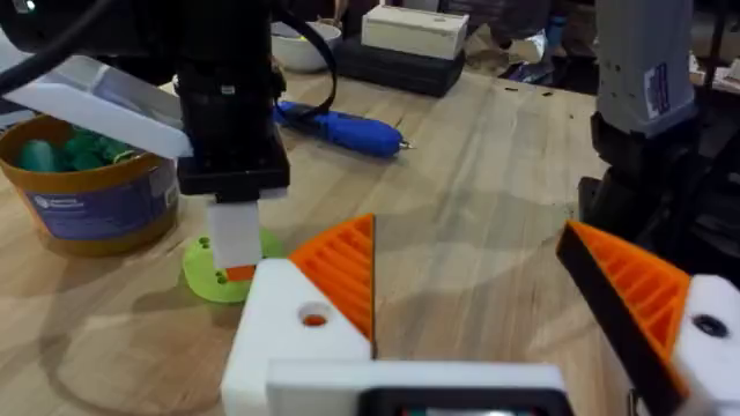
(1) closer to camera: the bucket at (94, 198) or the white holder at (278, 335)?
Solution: The white holder
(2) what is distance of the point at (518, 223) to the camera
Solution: Approx. 487 mm
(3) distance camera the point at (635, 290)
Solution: Approx. 166 mm
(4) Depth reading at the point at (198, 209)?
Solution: Approx. 462 mm
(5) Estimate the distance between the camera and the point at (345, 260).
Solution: Approx. 165 mm
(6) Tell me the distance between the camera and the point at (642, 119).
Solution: Approx. 374 mm
